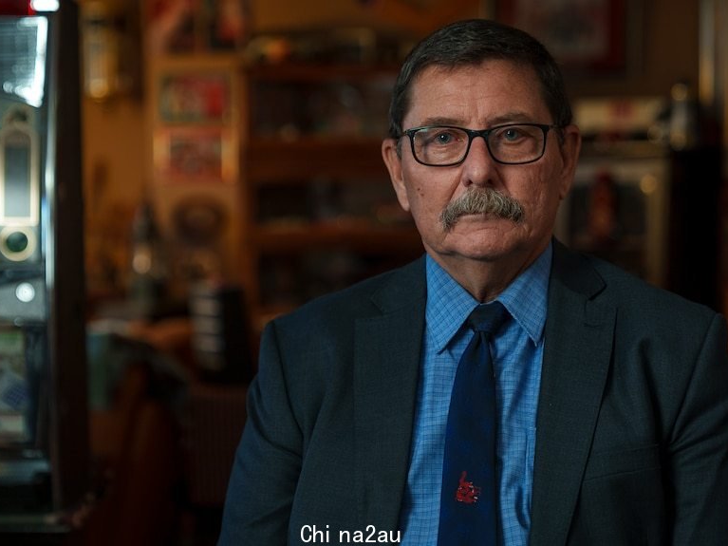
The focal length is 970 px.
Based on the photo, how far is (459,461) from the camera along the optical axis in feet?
4.38

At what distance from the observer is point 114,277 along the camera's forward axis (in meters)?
6.18

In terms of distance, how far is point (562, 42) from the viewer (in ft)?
17.1

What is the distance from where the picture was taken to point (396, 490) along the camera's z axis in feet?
4.47

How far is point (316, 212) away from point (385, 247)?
435mm

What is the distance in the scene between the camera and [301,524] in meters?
1.39

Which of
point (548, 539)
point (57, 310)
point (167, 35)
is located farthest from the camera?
point (167, 35)

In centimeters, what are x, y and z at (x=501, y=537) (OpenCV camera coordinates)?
(19, 36, 133)

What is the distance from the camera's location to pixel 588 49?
5.17m

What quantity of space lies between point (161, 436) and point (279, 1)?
291cm

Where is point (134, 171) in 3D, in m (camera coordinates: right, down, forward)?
(-1.54, -0.68, 6.45)

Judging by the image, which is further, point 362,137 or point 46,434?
point 362,137

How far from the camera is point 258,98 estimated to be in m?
5.14

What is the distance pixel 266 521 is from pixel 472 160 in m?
0.61

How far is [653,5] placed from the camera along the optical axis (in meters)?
5.16

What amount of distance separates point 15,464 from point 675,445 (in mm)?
1583

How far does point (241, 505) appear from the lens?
1.44 metres

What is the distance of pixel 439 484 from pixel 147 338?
309 cm

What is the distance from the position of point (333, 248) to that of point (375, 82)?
0.94 m

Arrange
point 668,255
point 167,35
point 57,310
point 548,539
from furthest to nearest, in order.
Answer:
point 167,35 > point 668,255 > point 57,310 > point 548,539

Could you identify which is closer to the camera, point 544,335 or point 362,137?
point 544,335

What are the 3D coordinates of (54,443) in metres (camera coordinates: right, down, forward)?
(-0.73, 0.40, 2.26)

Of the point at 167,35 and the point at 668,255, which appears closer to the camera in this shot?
the point at 668,255
